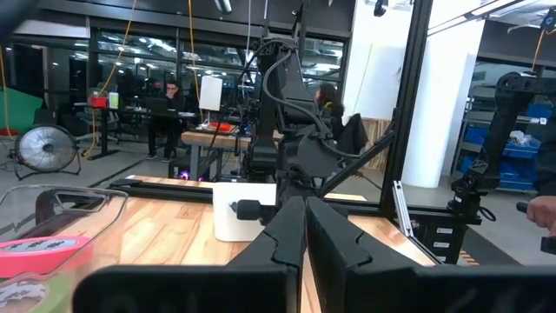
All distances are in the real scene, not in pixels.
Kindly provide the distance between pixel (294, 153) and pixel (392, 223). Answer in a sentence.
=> The distance from pixel (294, 153) to pixel (392, 223) is 46.9 cm.
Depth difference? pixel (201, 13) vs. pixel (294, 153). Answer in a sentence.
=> From the camera, pixel (201, 13) is more distant than pixel (294, 153) by 369.9 cm.
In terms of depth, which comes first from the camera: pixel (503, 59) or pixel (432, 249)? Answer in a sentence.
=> Comparing how far pixel (503, 59) and pixel (432, 249) are from the camera, the nearer is pixel (432, 249).
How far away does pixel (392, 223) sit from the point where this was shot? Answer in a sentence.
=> From where the picture was taken, pixel (392, 223) is about 74.6 cm away.
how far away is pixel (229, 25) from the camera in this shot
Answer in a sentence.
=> Pixel (229, 25) lies at roughly 413.9 cm from the camera.
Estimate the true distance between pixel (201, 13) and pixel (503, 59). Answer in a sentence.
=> Pixel (503, 59) lies at a distance from pixel (201, 13) of about 487.5 cm.
